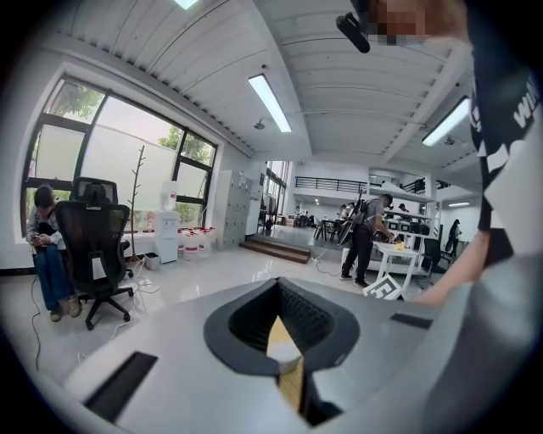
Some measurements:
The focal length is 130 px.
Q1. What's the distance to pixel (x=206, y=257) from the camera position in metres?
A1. Roughly 2.29 m.

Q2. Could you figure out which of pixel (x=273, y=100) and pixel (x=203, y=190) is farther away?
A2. Pixel (x=203, y=190).

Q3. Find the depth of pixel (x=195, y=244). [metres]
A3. Roughly 2.10 m.

